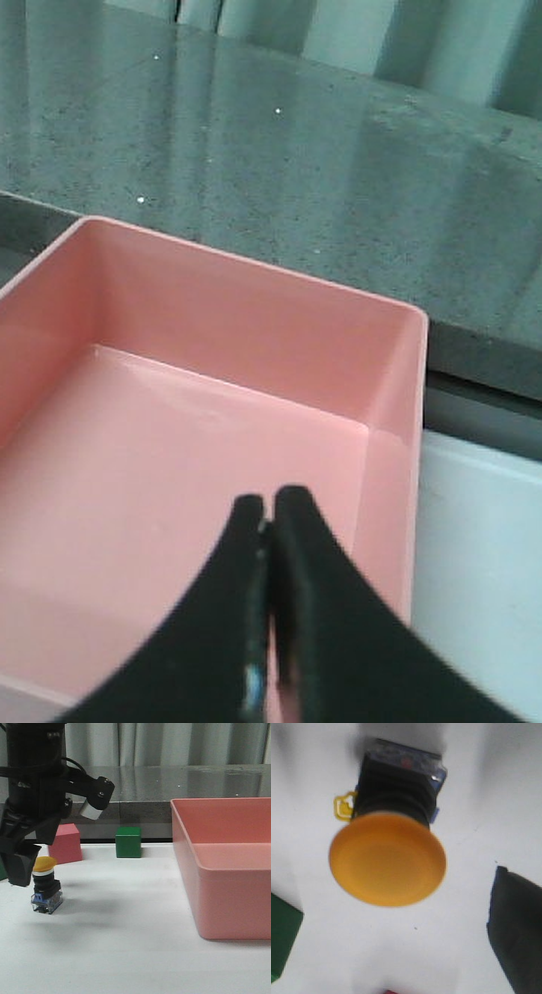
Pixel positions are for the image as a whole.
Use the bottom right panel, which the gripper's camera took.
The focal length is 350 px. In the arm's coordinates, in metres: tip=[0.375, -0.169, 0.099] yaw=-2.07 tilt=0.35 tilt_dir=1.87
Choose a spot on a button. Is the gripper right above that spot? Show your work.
Button: at (390, 856)
Going straight down, the gripper lands at: (392, 813)
Error right in the picture ≈ 0.008 m
Error up in the picture ≈ 0.031 m (measured in the arm's xy plane; from this camera angle, the point appears below the landing spot)
Picture right, in the arm's axes = (cos(yaw), sin(yaw)) = (cos(-2.07), sin(-2.07)) = (-0.479, -0.878)
Picture up, in the arm's axes = (-sin(yaw), cos(yaw)) = (0.878, -0.479)
Move = error right × picture right + error up × picture up = 0.008 × (-0.479, -0.878) + 0.031 × (0.878, -0.479) = (0.023, -0.022) m
Goal = tip + move = (0.375, -0.169) + (0.023, -0.022) = (0.398, -0.191) m
Length of the move = √(0.023² + (-0.022)²) = 0.032 m
Lined up (within 0.02 m)? 0.032 ≥ 0.02, so no
